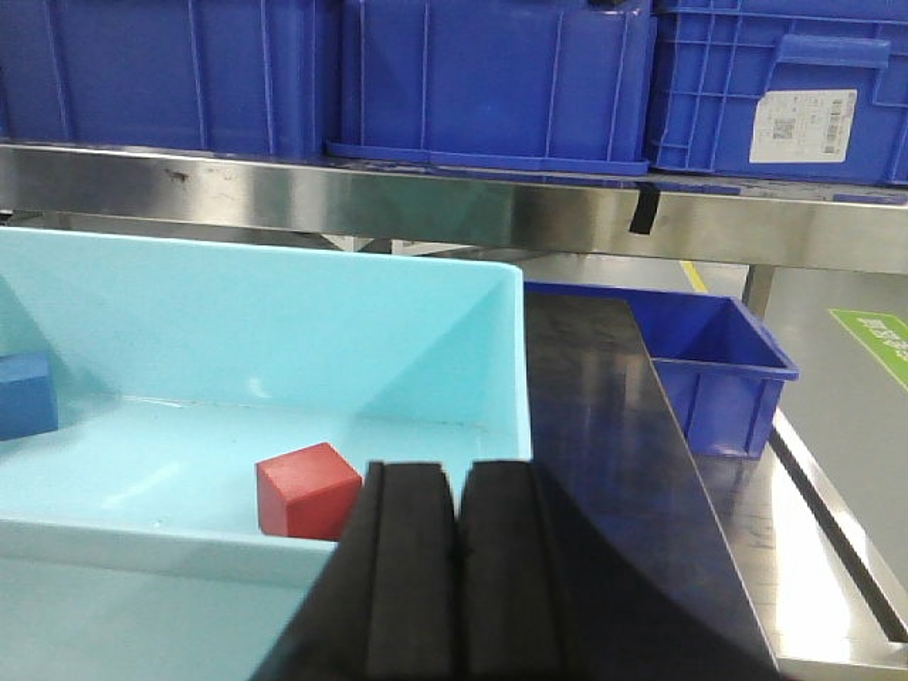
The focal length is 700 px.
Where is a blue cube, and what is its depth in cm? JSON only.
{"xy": [26, 396], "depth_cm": 37.3}
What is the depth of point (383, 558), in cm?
8.9
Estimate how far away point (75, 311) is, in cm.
41.1
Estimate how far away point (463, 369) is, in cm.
40.4
